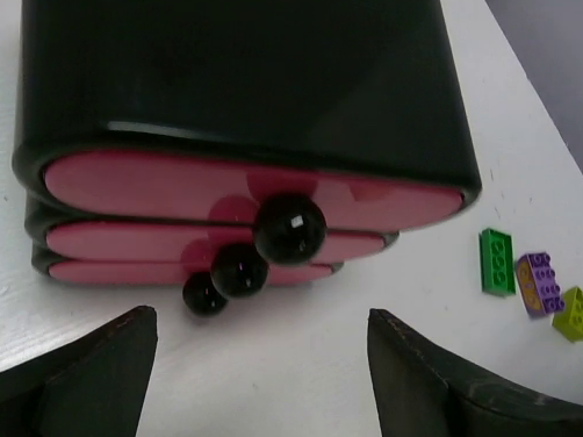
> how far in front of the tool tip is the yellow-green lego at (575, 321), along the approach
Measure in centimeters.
16.6 cm
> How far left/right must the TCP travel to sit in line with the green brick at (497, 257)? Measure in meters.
right by 0.221 m
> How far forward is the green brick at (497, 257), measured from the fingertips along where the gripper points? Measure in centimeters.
20.9 cm
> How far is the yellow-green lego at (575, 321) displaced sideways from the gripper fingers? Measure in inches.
right by 12.0 in
